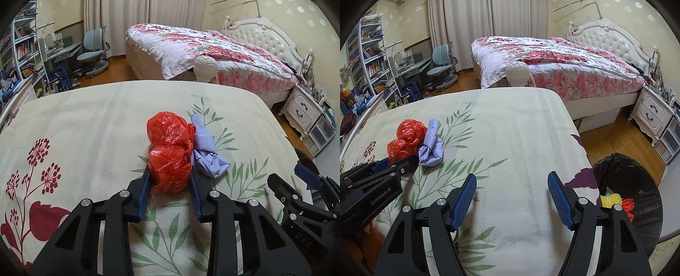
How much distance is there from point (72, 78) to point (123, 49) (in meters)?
1.124

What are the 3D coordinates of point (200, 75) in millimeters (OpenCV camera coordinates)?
(109, -224, 431)

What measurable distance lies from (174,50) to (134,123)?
47.2 centimetres

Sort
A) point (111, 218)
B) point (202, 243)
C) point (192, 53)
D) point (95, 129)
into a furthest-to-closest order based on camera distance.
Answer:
1. point (192, 53)
2. point (95, 129)
3. point (202, 243)
4. point (111, 218)

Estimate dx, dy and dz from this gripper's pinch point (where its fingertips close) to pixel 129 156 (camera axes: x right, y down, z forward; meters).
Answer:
(-0.043, -0.014, 0.002)

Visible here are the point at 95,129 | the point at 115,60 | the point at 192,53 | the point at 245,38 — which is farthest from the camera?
the point at 115,60

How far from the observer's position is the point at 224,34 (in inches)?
76.17

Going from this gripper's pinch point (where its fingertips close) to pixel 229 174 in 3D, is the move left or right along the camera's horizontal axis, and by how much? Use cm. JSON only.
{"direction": "right", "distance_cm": 6.4}

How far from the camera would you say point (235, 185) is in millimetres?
120

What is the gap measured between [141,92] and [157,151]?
15.0 centimetres

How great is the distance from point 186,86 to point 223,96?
76mm

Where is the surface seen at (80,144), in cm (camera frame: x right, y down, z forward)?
(-11.3, 1.0, 13.7)

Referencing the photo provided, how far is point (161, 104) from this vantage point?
0.641 ft

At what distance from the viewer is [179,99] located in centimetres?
20.7

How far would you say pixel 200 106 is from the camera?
0.200 metres

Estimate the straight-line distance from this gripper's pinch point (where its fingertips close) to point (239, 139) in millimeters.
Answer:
105

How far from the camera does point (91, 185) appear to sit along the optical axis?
0.107 meters

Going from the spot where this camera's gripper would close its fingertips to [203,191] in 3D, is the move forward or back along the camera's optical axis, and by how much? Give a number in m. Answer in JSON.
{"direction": "back", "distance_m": 0.049}

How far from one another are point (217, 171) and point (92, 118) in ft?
0.584

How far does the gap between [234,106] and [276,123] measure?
10.9cm

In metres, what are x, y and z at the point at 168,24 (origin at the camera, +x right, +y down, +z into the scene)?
(-0.052, -2.259, 1.914)

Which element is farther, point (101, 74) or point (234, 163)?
point (101, 74)

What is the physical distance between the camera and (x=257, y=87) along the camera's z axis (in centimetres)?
68.6

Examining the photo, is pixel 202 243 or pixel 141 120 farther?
pixel 141 120

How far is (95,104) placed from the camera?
0.189 meters

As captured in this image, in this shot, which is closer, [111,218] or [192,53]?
[111,218]

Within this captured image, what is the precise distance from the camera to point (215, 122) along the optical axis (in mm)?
179
